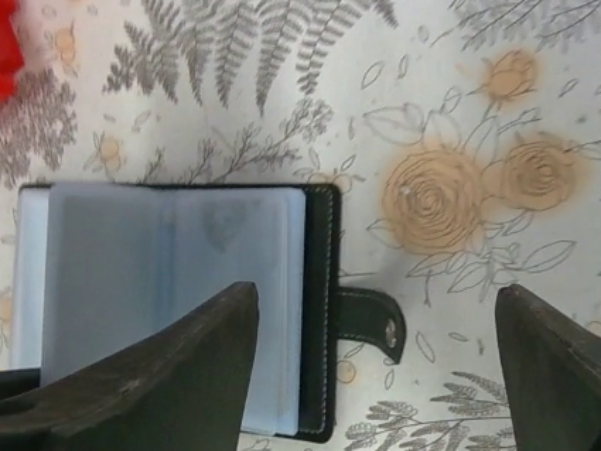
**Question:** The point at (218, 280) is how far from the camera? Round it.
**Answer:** 26cm.

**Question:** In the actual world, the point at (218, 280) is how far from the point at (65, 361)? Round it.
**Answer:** 6cm.

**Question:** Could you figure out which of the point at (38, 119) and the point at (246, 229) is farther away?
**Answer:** The point at (38, 119).

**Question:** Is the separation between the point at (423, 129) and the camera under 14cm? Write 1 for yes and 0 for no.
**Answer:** 0

